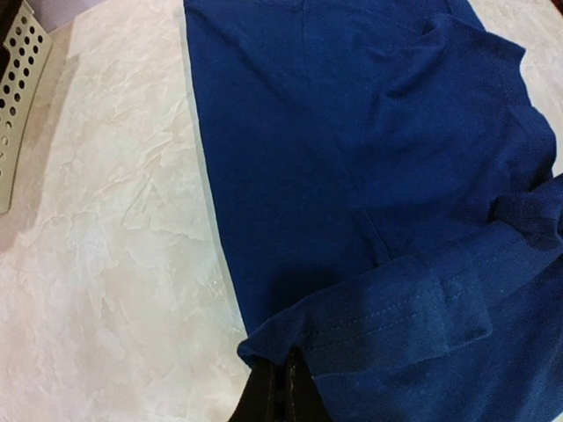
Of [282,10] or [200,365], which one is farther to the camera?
[282,10]

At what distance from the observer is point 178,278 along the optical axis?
0.550 ft

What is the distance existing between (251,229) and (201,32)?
153mm

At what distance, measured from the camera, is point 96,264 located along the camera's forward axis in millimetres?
173

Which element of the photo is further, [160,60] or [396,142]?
[160,60]

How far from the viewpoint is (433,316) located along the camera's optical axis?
12.6 centimetres

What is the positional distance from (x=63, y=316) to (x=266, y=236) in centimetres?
16.1

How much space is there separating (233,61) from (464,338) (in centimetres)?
22.0

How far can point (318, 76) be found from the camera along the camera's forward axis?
17.9cm

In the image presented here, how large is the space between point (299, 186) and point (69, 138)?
188 mm

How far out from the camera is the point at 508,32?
193 mm

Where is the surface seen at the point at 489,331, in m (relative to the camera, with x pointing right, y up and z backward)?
(0.117, -0.070, -0.129)

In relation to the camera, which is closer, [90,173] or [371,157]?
[371,157]

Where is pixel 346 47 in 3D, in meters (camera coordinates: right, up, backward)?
(0.046, 0.110, -0.184)

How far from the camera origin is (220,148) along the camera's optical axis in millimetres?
174

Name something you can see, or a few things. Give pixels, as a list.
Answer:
- white basket [18, 98]

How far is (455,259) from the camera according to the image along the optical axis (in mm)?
130

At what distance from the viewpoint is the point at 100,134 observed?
19.4 cm
